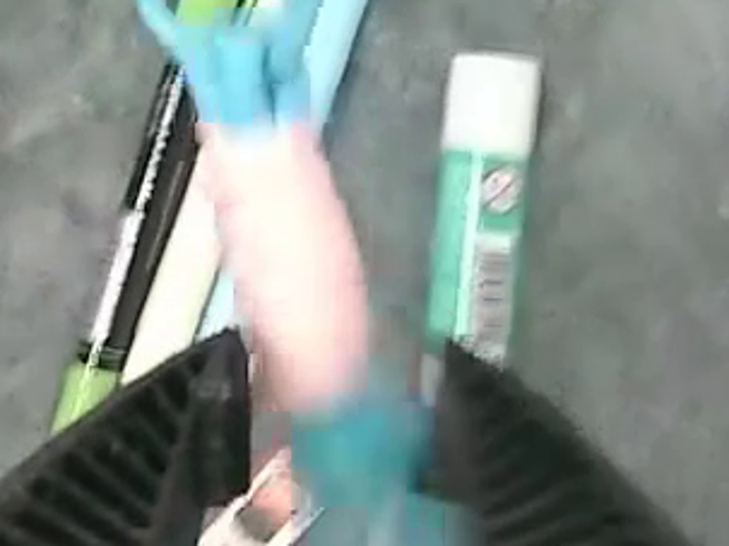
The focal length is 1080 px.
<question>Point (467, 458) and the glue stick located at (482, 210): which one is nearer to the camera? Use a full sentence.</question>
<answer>Looking at point (467, 458) and the glue stick located at (482, 210), the camera sits closer to point (467, 458).</answer>
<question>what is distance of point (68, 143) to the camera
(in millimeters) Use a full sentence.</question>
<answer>The camera sees point (68, 143) at a depth of 247 millimeters.</answer>
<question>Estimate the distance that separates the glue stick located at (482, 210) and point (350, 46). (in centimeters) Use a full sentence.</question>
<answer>The glue stick located at (482, 210) and point (350, 46) sit about 5.1 centimeters from each other.</answer>
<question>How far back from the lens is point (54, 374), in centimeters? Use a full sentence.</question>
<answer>In camera coordinates, point (54, 374) has a depth of 24.7 centimeters.</answer>
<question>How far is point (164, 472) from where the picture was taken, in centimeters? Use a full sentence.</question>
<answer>Point (164, 472) lies at roughly 11.1 centimeters from the camera.</answer>
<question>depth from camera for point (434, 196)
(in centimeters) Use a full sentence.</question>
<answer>The distance between the lens and point (434, 196) is 26.0 centimeters.</answer>
